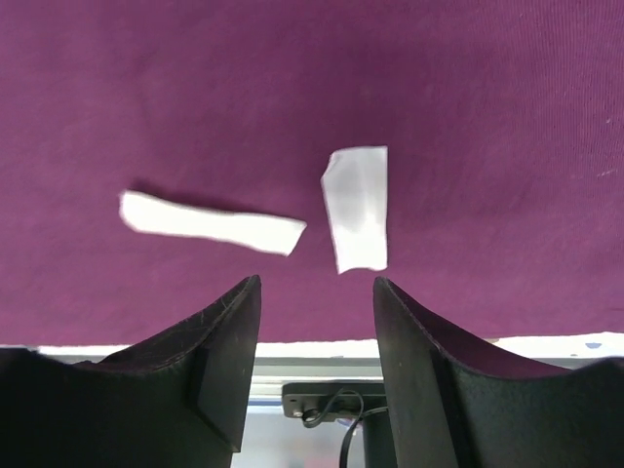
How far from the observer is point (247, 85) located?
0.113m

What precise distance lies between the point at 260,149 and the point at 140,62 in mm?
43

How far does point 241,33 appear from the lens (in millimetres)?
101

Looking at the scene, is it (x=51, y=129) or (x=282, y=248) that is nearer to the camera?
(x=51, y=129)

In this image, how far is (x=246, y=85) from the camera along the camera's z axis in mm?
113

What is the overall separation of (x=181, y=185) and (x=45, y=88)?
0.162 ft

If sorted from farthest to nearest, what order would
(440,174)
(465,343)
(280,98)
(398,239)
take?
1. (398,239)
2. (440,174)
3. (280,98)
4. (465,343)

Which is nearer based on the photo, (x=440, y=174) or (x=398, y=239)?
(x=440, y=174)

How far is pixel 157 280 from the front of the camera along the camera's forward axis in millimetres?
190

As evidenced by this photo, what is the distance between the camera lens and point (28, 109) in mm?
118

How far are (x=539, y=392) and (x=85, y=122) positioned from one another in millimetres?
138

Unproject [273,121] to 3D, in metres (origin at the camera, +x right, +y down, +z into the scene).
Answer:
(-0.015, -0.038, 0.122)

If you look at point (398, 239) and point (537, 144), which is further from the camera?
point (398, 239)

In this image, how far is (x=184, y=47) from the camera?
104mm

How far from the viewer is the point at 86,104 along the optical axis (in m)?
0.117

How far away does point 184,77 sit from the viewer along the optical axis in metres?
0.111

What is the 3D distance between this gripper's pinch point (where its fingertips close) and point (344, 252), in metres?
0.030

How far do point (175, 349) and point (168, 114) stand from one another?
7.7 centimetres

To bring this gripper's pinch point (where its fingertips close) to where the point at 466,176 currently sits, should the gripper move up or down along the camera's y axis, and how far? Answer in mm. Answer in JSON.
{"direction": "up", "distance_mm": 41}

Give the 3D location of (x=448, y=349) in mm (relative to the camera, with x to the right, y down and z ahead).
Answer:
(27, 23, 80)

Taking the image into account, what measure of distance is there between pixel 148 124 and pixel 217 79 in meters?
0.029

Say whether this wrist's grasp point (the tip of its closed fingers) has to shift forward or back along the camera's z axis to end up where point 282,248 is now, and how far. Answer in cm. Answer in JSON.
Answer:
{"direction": "forward", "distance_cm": 2.2}

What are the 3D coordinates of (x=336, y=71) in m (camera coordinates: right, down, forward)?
(0.005, -0.048, 0.110)

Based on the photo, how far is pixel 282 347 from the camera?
26.2cm

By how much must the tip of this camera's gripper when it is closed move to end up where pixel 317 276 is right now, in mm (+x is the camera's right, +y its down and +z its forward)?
(0, 0, 39)

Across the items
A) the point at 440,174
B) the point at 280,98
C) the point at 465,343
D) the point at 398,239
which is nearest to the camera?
the point at 465,343

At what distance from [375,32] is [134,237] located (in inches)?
4.99
